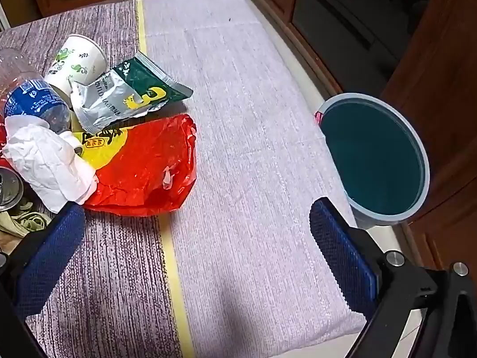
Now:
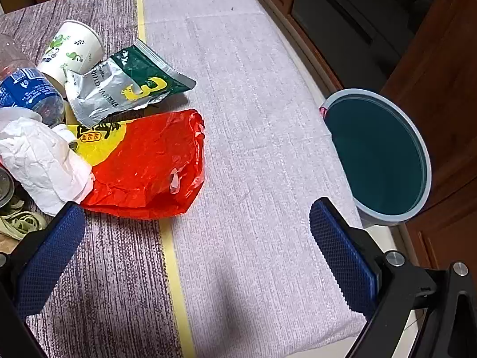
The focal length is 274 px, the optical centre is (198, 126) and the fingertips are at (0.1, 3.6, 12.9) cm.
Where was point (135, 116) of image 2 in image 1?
[136, 123]
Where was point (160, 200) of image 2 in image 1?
[156, 196]
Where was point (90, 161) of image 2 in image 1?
[94, 165]
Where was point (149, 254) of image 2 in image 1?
[149, 252]
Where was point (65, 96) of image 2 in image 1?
[70, 106]
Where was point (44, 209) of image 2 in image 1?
[52, 209]
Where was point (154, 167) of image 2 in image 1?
[151, 168]
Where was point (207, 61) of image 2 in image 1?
[204, 70]
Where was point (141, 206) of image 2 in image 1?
[139, 204]
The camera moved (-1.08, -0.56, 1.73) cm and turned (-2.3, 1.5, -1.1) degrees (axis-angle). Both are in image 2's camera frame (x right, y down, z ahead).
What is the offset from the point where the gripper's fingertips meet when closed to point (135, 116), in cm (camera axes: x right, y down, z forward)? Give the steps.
Same point in image 1: (136, 123)
Lens distortion: small
With the camera's turn undone = (136, 123) rotated by (2.3, -1.5, 1.1) degrees = (128, 111)
Shift in x = 128 - 135 = -7 px, too small to triangulate
Depth ≈ 28.7 cm
Right of the camera = (x - centre x) · depth / focal length = (135 - 198) · 28.7 / 274 = -6.6 cm
Down from the camera = (y - centre y) · depth / focal length = (116 - 126) · 28.7 / 274 = -1.0 cm
From the fingertips = (right, down, depth) - fingertips = (-6.6, -1.0, 28.7) - (0.1, 3.6, 12.9) = (-6.7, -4.6, 15.8) cm
If I closed now, would that point be between the fingertips? no
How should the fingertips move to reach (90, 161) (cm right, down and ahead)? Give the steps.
Same point in image 1: (94, 165)
Lens distortion: small
With the camera's turn undone = (94, 165) rotated by (2.3, -1.5, 1.1) degrees = (86, 152)
Shift in y = 152 - 161 = -9 px, too small to triangulate
Depth ≈ 23.2 cm
Right of the camera ≈ -9.7 cm
Down from the camera ≈ 3.1 cm
From the fingertips = (right, down, depth) - fingertips = (-9.7, 3.1, 23.2) - (0.1, 3.6, 12.9) = (-9.8, -0.5, 10.3) cm
If I closed now, would that point be between the fingertips? no
